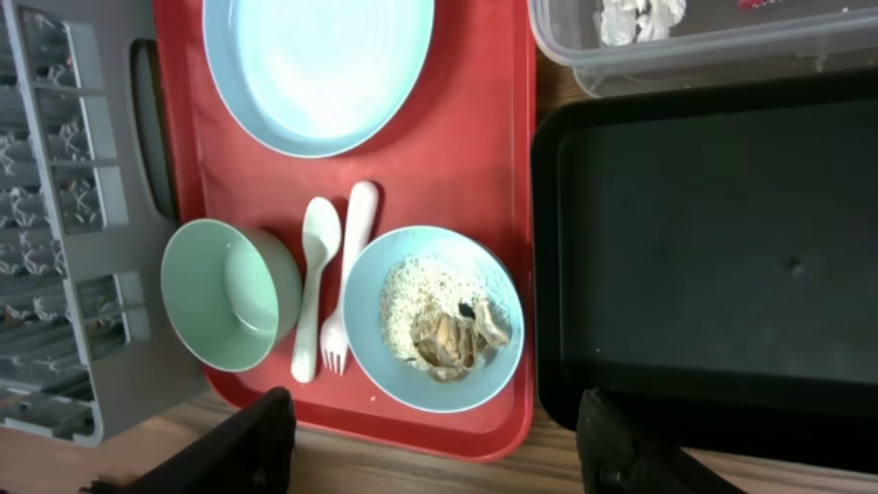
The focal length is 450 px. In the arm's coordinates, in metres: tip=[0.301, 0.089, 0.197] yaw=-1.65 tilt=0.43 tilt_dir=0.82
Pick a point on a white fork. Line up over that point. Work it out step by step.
White fork: pixel (364, 192)
Where the gripper would land: (540, 258)
Error right in the picture ≈ -0.127 m
Error up in the picture ≈ 0.035 m
Picture right, in the arm's axes = (cos(yaw), sin(yaw)) = (cos(-1.65), sin(-1.65)) = (-0.079, -0.997)
Picture up, in the arm's axes = (-sin(yaw), cos(yaw)) = (0.997, -0.079)
Move = error right · picture right + error up · picture up = -0.127 · (-0.079, -0.997) + 0.035 · (0.997, -0.079) = (0.045, 0.124) m
Target = tip + move = (0.301, 0.089) + (0.045, 0.124) = (0.346, 0.213) m
Distance to move = √(0.045² + 0.124²) = 0.132 m
Already lined up (within 0.02 m)? 0.132 ≥ 0.02, so no
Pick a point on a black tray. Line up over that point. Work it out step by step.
Black tray: pixel (705, 185)
Where the gripper would land: (540, 258)
Error right in the picture ≈ 0.087 m
Error up in the picture ≈ 0.042 m
Picture right, in the arm's axes = (cos(yaw), sin(yaw)) = (cos(-1.65), sin(-1.65)) = (-0.079, -0.997)
Picture up, in the arm's axes = (-sin(yaw), cos(yaw)) = (0.997, -0.079)
Move = error right · picture right + error up · picture up = 0.087 · (-0.079, -0.997) + 0.042 · (0.997, -0.079) = (0.035, -0.090) m
Target = tip + move = (0.301, 0.089) + (0.035, -0.090) = (0.336, -0.001) m
Distance to move = √(0.035² + (-0.090)²) = 0.097 m
Already lined up (within 0.02 m)? 0.097 ≥ 0.02, so no
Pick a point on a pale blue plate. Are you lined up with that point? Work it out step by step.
Pale blue plate: pixel (404, 382)
Where the gripper would land: (540, 258)
Error right in the picture ≈ -0.087 m
Error up in the picture ≈ -0.092 m
Picture right, in the arm's axes = (cos(yaw), sin(yaw)) = (cos(-1.65), sin(-1.65)) = (-0.079, -0.997)
Picture up, in the arm's axes = (-sin(yaw), cos(yaw)) = (0.997, -0.079)
Move = error right · picture right + error up · picture up = -0.087 · (-0.079, -0.997) + (-0.092) · (0.997, -0.079) = (-0.085, 0.094) m
Target = tip + move = (0.301, 0.089) + (-0.085, 0.094) = (0.216, 0.183) m
Distance to move = √((-0.085)² + 0.094²) = 0.127 m
Lined up (within 0.02 m)? 0.127 ≥ 0.02, so no
